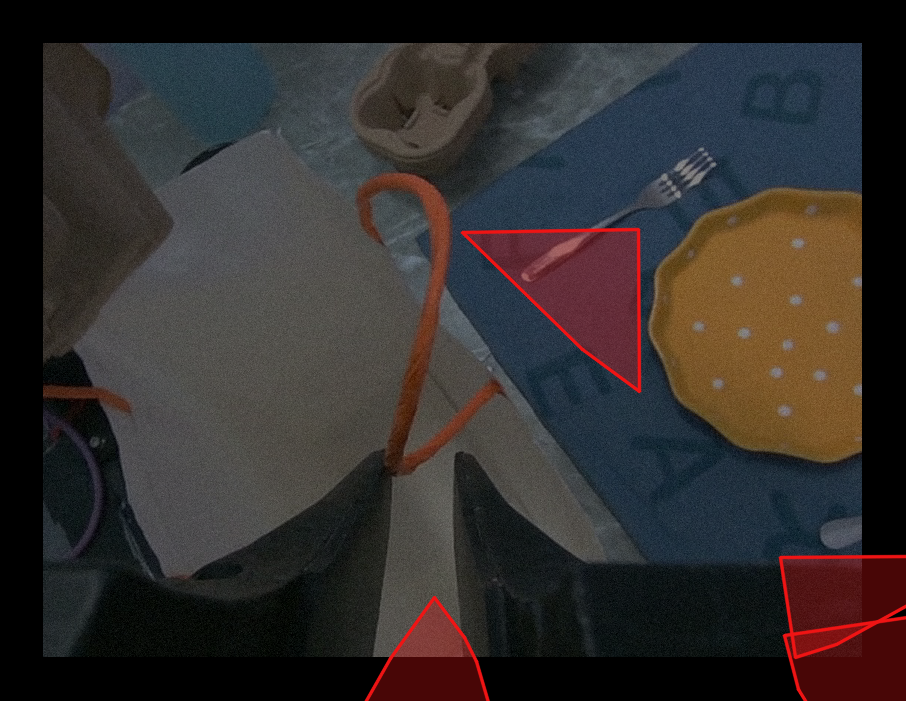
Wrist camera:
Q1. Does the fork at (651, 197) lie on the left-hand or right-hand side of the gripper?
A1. Right.

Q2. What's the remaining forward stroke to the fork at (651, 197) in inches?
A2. 13.1 inches.

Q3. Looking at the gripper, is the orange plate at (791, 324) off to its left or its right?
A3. Right.

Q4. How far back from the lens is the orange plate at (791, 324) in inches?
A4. 16.0 inches.

